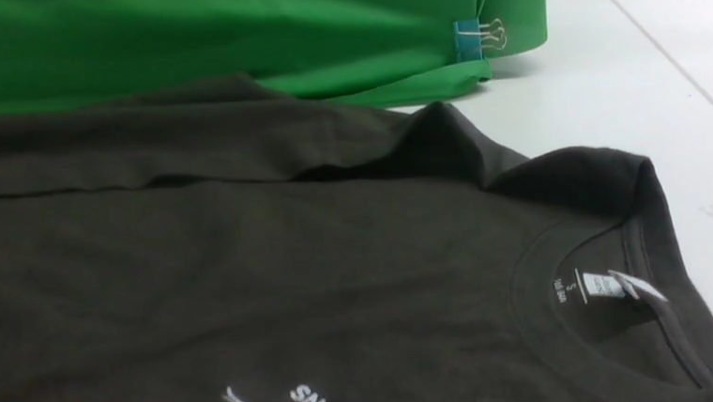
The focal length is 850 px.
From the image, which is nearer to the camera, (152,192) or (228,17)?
(152,192)

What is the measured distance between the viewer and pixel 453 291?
1.450ft

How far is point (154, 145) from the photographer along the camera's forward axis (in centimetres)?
60.6

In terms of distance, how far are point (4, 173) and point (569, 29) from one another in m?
0.499

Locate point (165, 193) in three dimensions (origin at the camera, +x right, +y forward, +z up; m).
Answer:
(-0.120, 0.555, 0.004)

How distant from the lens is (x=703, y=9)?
83.2 cm

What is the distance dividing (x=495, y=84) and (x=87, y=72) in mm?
314

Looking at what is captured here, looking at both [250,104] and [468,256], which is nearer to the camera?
[468,256]

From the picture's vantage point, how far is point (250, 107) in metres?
0.604

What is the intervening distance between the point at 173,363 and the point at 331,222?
0.143 metres

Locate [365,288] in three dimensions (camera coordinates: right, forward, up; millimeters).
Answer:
(5, 450, -47)

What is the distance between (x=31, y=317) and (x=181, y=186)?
0.146m

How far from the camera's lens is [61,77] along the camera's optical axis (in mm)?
672

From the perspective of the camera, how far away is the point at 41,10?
0.647 m

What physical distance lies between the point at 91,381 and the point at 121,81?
1.075 ft

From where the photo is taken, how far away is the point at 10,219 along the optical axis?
1.750ft

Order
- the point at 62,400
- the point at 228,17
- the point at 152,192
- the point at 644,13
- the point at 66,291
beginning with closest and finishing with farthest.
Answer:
the point at 62,400, the point at 66,291, the point at 152,192, the point at 228,17, the point at 644,13

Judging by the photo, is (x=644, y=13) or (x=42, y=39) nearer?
(x=42, y=39)

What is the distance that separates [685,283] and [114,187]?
1.166 ft

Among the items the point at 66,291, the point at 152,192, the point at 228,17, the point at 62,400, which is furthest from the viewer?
the point at 228,17

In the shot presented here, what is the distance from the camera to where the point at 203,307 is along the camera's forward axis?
445 millimetres

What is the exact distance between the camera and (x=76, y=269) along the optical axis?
1.586 feet

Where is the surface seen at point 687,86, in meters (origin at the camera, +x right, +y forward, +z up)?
(0.261, 0.662, 0.091)
